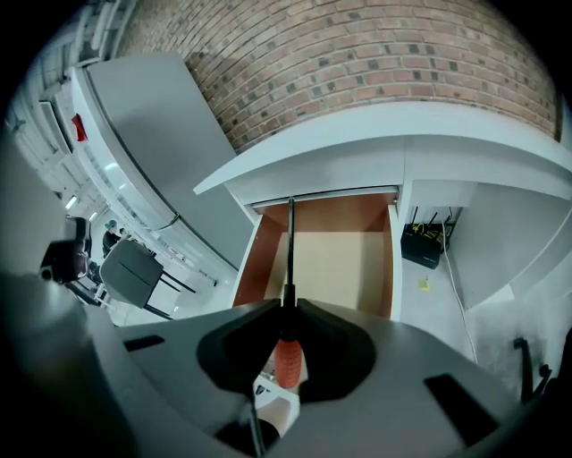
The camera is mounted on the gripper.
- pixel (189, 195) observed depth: 19 inches
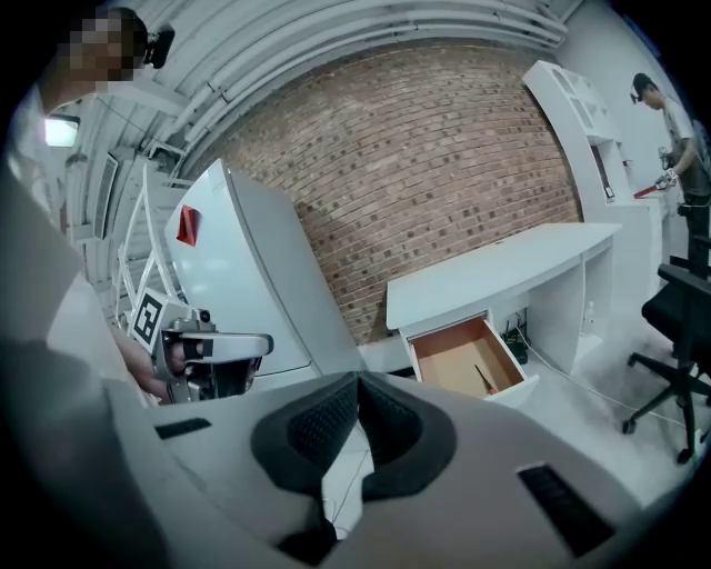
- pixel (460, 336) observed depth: 22 inches
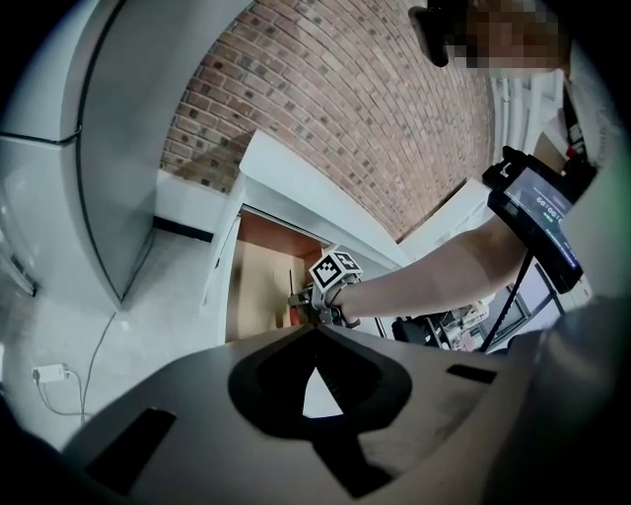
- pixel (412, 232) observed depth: 62 inches
